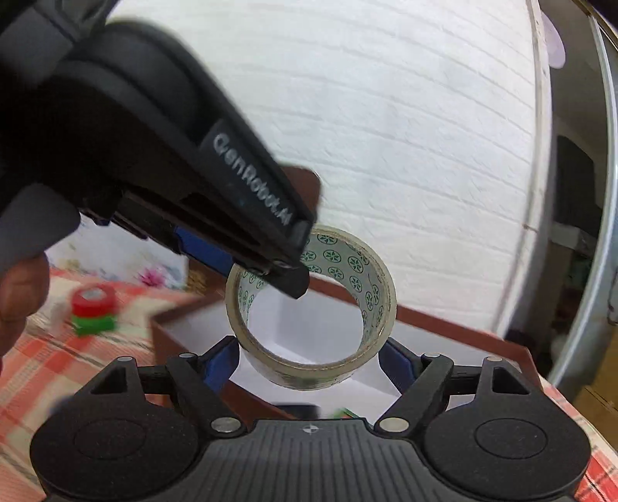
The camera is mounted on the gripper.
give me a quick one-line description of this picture A black gripper holds a roll of tape over an open maroon box with a white inside, on a checked tablecloth in front of a white brick wall.
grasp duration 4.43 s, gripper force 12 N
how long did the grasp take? 4.43 s
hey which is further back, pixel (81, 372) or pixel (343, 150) pixel (343, 150)
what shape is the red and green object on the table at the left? It's round, like a short cylinder.
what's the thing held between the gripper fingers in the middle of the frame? It's a roll of tape with a green pattern on its inner side.
